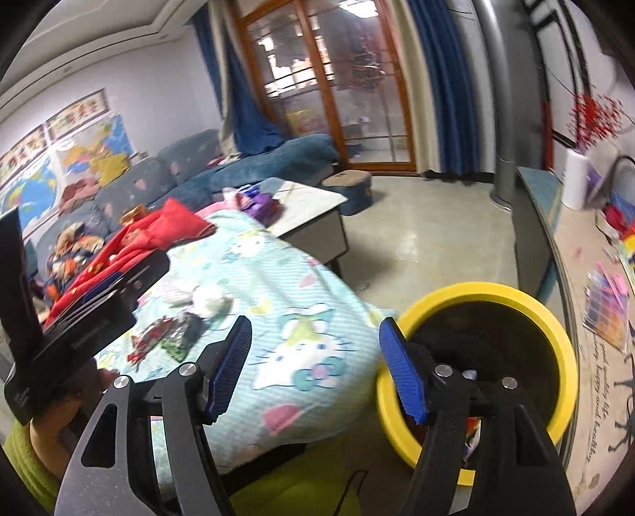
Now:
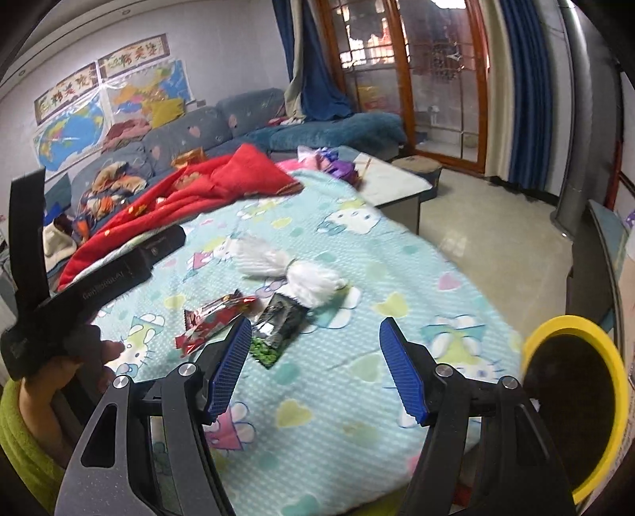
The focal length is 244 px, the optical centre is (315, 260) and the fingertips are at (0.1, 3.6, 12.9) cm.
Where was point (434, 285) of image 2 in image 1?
[296, 285]
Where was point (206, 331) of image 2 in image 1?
[145, 346]
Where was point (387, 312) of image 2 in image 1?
[257, 312]
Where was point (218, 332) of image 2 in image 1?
[155, 345]
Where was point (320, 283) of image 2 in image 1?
[208, 299]
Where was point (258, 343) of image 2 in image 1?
[171, 346]
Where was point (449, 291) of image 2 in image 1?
[308, 287]
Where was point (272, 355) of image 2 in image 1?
[182, 353]
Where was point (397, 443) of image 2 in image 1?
[249, 400]
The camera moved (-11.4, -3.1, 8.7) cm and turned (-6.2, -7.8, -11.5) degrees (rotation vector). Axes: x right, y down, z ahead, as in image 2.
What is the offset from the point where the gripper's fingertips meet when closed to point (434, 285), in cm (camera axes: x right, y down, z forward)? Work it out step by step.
Same point in image 1: (296, 285)
Lens distortion: too large to triangulate
Depth by eye ≈ 24.5 cm
Right of the camera ≈ 13.1 cm
Down from the camera ≈ 2.7 cm
From the fingertips = (right, down, depth) - fingertips = (13.1, 2.7, 24.5) - (0.1, 3.6, 12.9) = (13.0, -0.9, 11.6) cm
Between the fingers? no
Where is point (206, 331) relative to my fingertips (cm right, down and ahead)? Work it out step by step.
Same point in image 1: (145, 346)
Lens distortion: too large to triangulate
Depth by eye ≈ 24.2 cm
Right of the camera ≈ -11.9 cm
Down from the camera ≈ 7.8 cm
From the fingertips = (right, down, depth) - fingertips = (-11.9, 7.8, 24.2) - (0.1, 3.6, 12.9) = (-12.0, 4.2, 11.3) cm
Between the fingers? no
